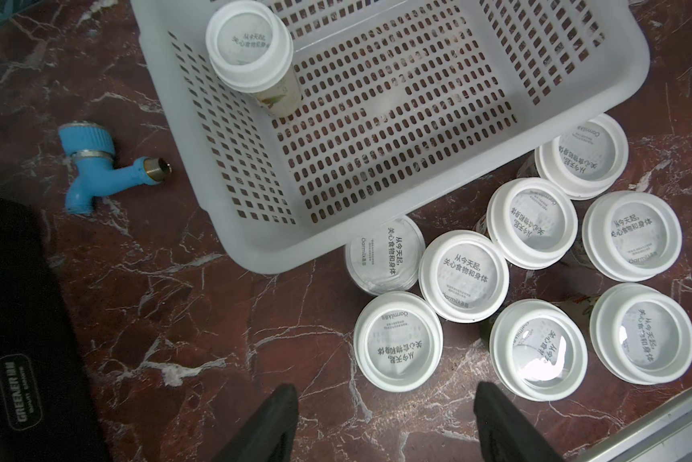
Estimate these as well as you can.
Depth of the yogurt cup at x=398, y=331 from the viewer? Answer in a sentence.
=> The distance from the camera to the yogurt cup at x=398, y=331 is 21.9 cm.
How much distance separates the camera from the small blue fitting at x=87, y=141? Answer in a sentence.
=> From the viewpoint of this photo, the small blue fitting at x=87, y=141 is 27.5 cm away.
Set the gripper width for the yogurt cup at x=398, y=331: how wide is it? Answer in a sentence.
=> The real-world width of the yogurt cup at x=398, y=331 is close to 6.8 cm.
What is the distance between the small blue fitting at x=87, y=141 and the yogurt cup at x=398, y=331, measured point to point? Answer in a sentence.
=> The vector from the small blue fitting at x=87, y=141 to the yogurt cup at x=398, y=331 has a length of 35.8 cm.
